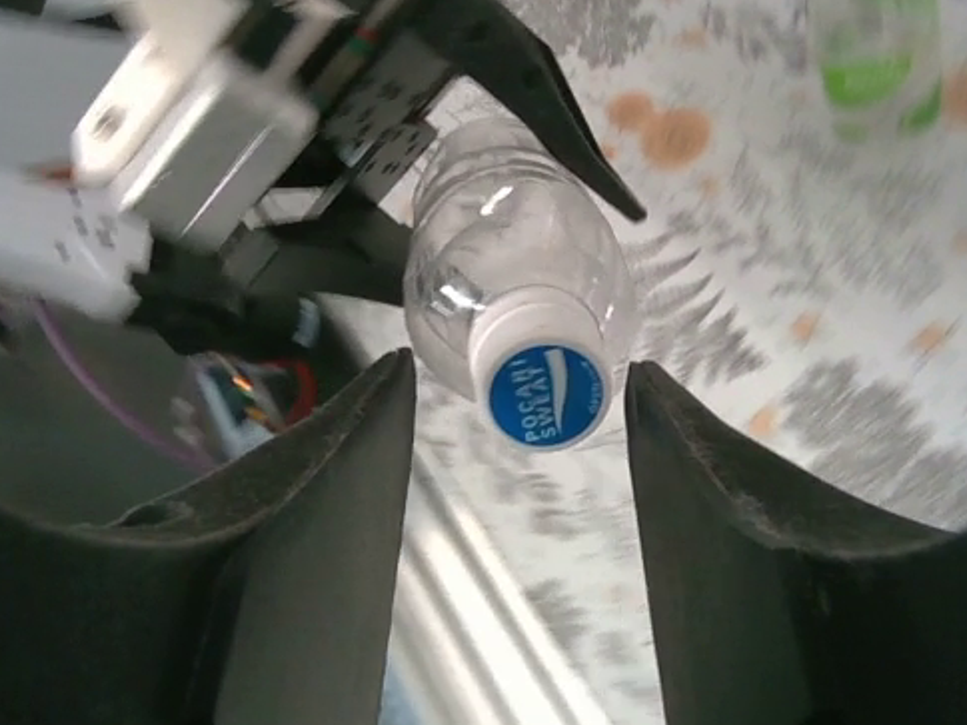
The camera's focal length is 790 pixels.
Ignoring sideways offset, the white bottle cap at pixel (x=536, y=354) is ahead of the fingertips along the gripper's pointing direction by 1 centimeter.
